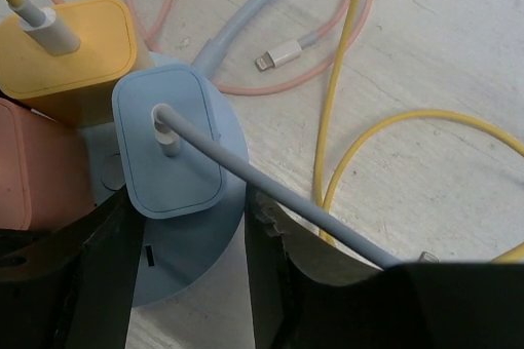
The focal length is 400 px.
- In comparison to the white connector at column 278, row 55, how is the yellow plug at column 69, row 86 placed relative to the camera: farther or closer?
- Closer
- left or right: which way does the white connector at column 278, row 55 go to reach the yellow plug at column 69, row 86?
- Left
